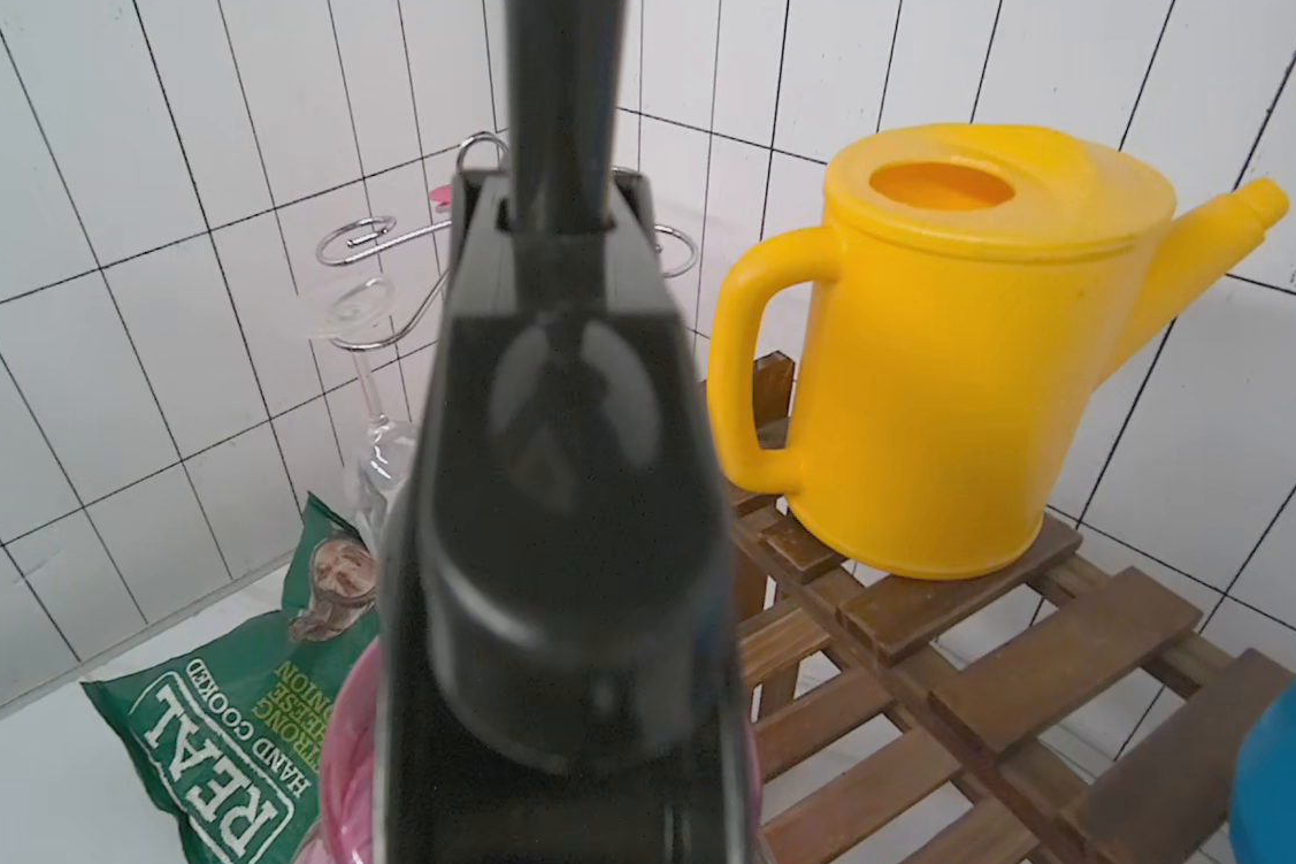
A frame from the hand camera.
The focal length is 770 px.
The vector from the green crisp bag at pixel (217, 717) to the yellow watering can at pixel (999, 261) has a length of 50.5 cm.
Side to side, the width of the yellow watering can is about 9.9 cm.
